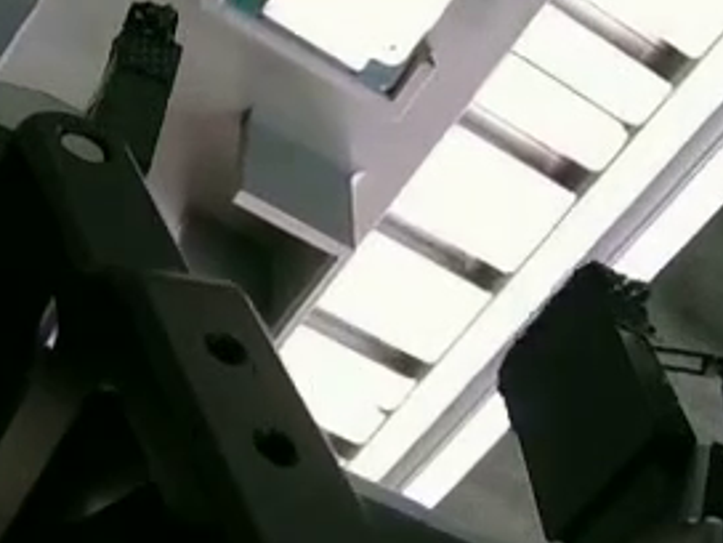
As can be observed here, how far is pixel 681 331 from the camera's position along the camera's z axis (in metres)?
1.401

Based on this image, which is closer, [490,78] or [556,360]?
[556,360]

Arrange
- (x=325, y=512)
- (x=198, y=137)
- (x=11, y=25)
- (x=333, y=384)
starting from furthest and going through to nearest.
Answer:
1. (x=333, y=384)
2. (x=198, y=137)
3. (x=11, y=25)
4. (x=325, y=512)

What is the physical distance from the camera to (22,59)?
0.881 feet

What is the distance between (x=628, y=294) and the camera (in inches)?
5.88

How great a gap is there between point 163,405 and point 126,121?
0.055 metres

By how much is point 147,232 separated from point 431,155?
0.203 meters

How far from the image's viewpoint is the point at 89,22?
0.264 metres

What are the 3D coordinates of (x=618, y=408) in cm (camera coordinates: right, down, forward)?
(3.2, 1.7, 13.3)

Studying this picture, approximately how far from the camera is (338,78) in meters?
0.262

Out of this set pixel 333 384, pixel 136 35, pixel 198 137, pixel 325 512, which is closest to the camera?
pixel 325 512

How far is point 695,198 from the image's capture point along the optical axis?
307mm

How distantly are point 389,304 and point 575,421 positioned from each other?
187 mm

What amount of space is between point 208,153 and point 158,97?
0.156 meters

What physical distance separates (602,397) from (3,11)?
0.575ft

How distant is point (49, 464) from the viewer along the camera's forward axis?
0.095 metres

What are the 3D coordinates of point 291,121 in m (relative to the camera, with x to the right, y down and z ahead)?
(-0.019, -0.040, 0.281)

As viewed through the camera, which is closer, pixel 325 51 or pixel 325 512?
pixel 325 512

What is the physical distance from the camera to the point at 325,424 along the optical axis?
34.8cm

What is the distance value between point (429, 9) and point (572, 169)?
0.076m

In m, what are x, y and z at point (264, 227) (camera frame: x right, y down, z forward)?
(-0.028, -0.012, 0.297)

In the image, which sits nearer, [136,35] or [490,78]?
[136,35]

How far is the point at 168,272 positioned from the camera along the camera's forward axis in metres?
0.095
